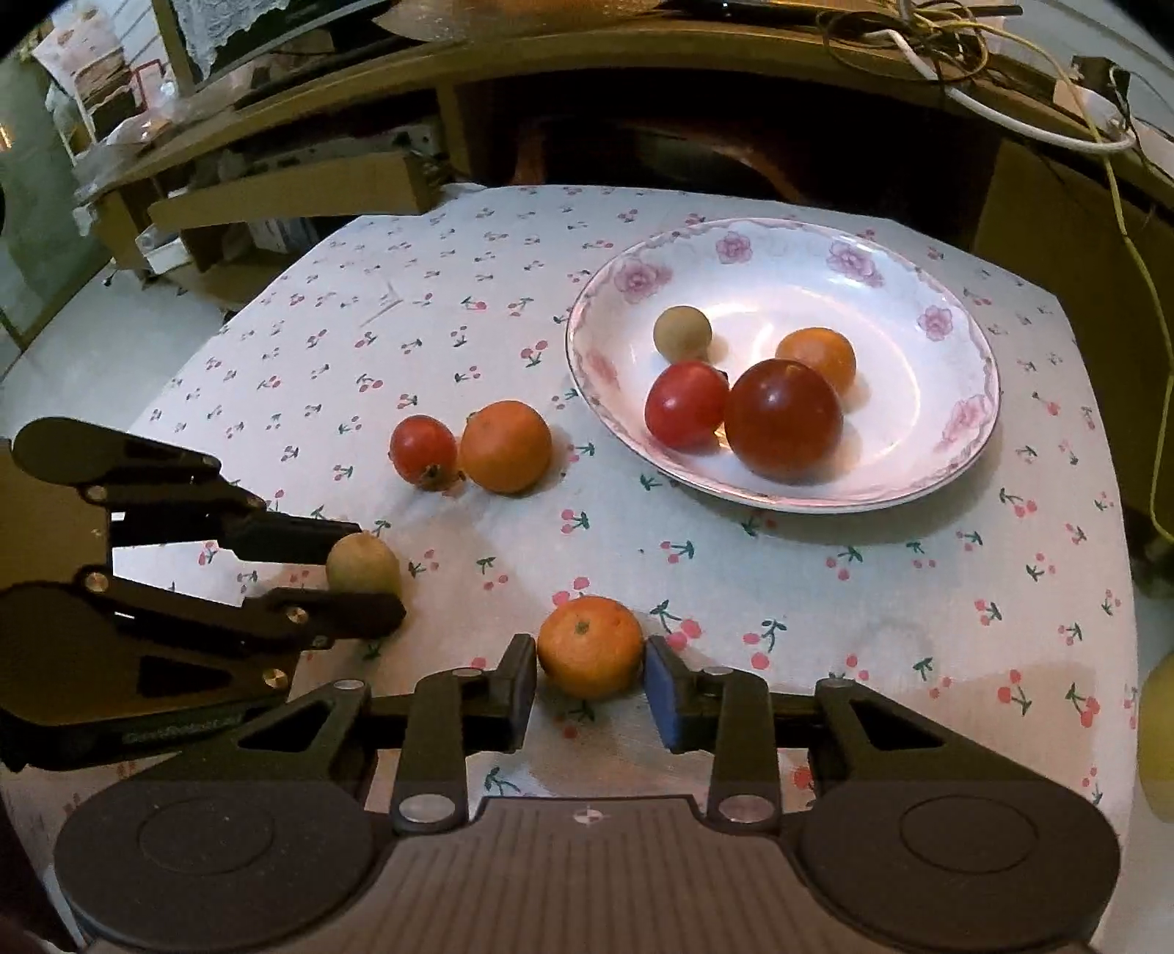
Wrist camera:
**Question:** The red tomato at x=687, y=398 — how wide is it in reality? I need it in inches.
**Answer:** About 1.1 inches, judging by the image.

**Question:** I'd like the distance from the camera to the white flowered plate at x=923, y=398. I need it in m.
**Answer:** It's roughly 0.192 meters from the lens.

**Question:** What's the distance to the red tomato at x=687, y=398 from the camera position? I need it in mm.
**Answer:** It's roughly 182 millimeters from the lens.

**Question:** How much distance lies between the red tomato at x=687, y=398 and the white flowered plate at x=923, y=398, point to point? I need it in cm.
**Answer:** Around 10.6 centimeters, point to point.

